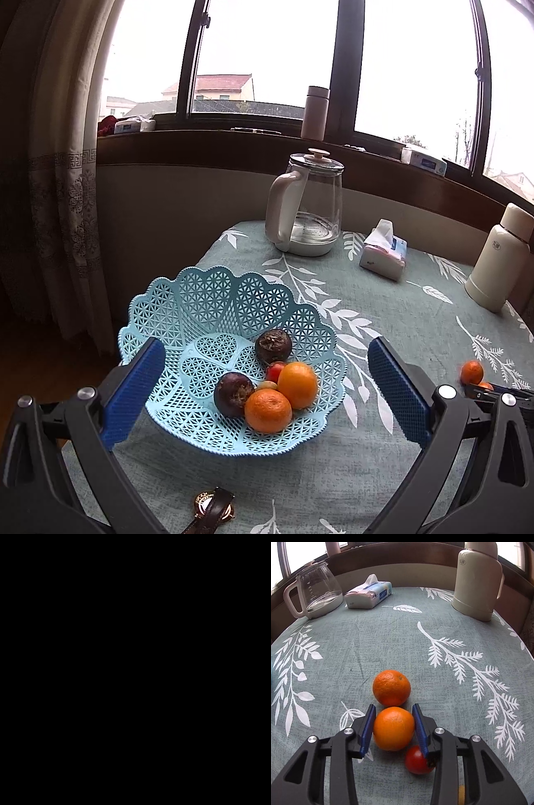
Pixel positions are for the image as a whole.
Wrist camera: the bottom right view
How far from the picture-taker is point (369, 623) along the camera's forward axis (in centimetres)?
23.0

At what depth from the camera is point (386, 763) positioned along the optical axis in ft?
0.317

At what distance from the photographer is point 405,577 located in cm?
41.3

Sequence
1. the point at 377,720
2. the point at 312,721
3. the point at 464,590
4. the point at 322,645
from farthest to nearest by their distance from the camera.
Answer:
the point at 464,590, the point at 322,645, the point at 312,721, the point at 377,720

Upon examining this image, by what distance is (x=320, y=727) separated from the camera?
0.377 ft

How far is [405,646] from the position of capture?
0.616ft

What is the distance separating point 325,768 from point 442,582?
65.2 cm

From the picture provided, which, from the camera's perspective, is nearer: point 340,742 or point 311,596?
point 340,742

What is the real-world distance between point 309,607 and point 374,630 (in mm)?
303

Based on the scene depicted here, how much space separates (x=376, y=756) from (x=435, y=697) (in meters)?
0.091

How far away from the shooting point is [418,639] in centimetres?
19.7

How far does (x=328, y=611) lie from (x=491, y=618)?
0.491 meters

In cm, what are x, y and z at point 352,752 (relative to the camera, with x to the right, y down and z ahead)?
(-2.9, 4.7, 5.9)

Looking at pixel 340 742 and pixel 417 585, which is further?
pixel 417 585

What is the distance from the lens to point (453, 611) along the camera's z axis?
0.262 m

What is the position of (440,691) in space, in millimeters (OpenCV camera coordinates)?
(46, 22, 142)

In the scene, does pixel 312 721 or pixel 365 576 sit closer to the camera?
pixel 312 721

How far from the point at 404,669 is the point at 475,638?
0.152 meters

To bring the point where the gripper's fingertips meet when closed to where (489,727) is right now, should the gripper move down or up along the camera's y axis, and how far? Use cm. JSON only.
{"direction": "down", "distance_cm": 2.3}

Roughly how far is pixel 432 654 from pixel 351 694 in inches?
4.85

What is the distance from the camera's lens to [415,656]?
0.175 metres

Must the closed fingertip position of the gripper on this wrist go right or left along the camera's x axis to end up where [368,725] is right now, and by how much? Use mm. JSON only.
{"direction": "left", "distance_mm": 17}

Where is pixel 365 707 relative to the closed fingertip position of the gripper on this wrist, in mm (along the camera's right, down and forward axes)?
(-34, 0, 5)

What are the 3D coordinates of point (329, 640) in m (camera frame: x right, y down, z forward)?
(-0.144, -0.067, 0.211)

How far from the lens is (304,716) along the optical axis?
121 millimetres

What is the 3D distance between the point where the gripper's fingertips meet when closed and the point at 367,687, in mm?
47

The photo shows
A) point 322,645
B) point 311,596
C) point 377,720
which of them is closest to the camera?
point 377,720
